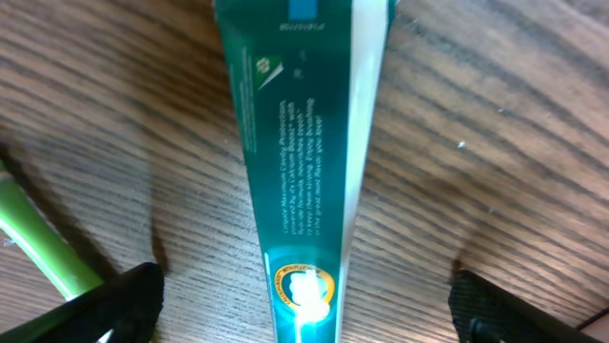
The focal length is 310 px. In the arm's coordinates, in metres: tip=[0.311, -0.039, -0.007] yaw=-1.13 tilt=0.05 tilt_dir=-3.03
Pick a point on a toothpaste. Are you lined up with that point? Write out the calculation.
Toothpaste: pixel (305, 44)
Where the gripper would land: (302, 281)
Error right in the picture ≈ 0.002 m
Error up in the picture ≈ 0.069 m
Picture right, in the arm's axes = (cos(yaw), sin(yaw)) = (cos(-1.13), sin(-1.13)) = (0.427, -0.904)
Picture up, in the arm's axes = (-sin(yaw), cos(yaw)) = (0.904, 0.427)
Move = error right · picture right + error up · picture up = 0.002 · (0.427, -0.904) + 0.069 · (0.904, 0.427) = (0.063, 0.028) m
New position = tip + move = (0.311, -0.039) + (0.063, 0.028) = (0.374, -0.011) m
Distance to move = √(0.063² + 0.028²) = 0.069 m
Lined up (within 0.02 m)? 0.069 ≥ 0.02, so no
